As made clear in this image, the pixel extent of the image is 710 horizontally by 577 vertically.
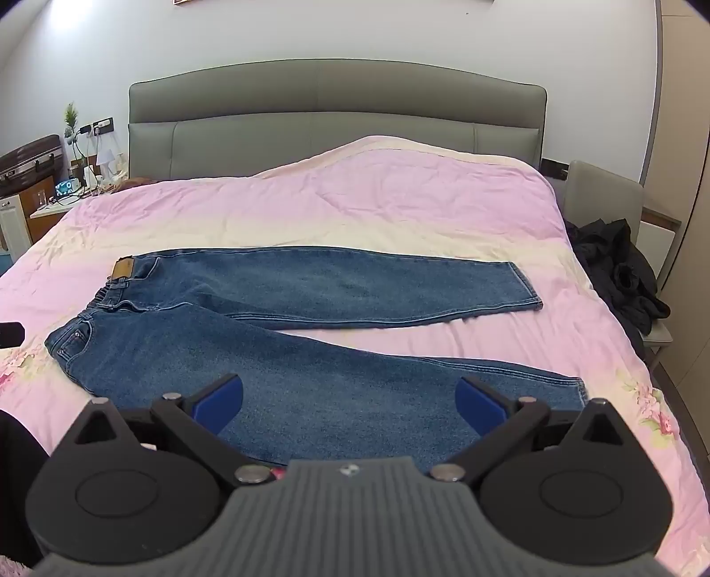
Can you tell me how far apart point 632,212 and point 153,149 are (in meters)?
2.052

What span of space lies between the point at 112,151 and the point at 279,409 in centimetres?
185.3

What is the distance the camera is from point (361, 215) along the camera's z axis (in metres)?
0.860

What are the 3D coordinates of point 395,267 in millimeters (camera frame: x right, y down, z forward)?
(84, -62, 687)

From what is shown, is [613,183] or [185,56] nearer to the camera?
[613,183]

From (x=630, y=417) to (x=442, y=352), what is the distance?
13.60 inches

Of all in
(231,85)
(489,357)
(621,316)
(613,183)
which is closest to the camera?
(489,357)

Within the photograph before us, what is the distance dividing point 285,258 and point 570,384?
595 millimetres

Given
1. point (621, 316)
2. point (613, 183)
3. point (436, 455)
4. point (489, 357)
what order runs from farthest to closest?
point (613, 183) > point (621, 316) > point (489, 357) > point (436, 455)

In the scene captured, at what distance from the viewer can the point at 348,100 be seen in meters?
1.148

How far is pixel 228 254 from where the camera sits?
0.697 m

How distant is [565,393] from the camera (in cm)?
42.5

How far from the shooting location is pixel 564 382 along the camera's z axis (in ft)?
1.449

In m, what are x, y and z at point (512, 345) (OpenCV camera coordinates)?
(0.266, 0.080, 0.516)

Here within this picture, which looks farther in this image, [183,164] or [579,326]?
[183,164]

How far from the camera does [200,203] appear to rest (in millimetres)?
908

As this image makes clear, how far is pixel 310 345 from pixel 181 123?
130.4 centimetres

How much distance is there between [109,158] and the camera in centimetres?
135.1

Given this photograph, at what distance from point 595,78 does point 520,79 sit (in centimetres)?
43.9

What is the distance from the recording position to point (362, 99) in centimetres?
114.4

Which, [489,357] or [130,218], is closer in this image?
[489,357]

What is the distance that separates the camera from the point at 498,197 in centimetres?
90.9

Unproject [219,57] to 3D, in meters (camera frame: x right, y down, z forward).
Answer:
(-0.623, -1.099, 1.144)
